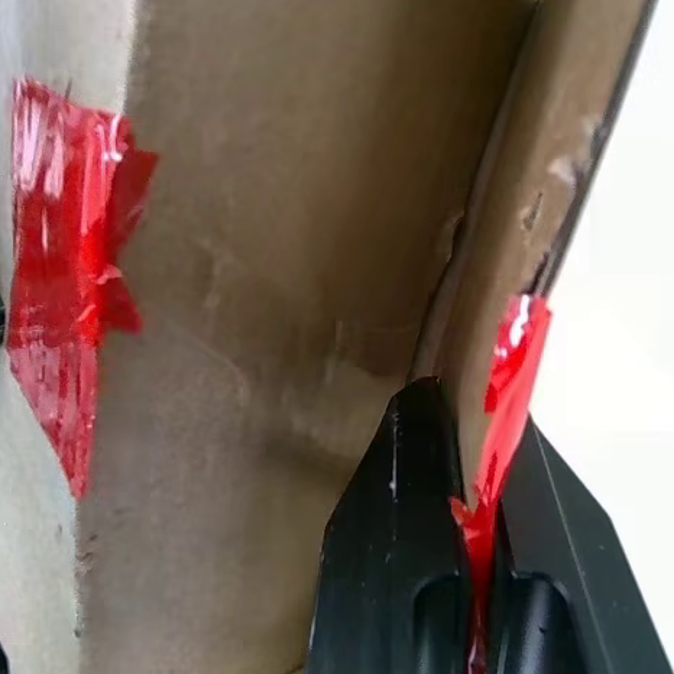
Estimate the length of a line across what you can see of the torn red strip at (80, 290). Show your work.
True span: about 4.7 cm
Opposite edges: (75, 495), (85, 109)
Span in the image = sqrt((85 - 75)^2 + (495 - 109)^2) = 386 px
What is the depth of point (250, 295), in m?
0.075
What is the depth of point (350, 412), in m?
0.100
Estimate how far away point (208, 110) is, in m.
0.060
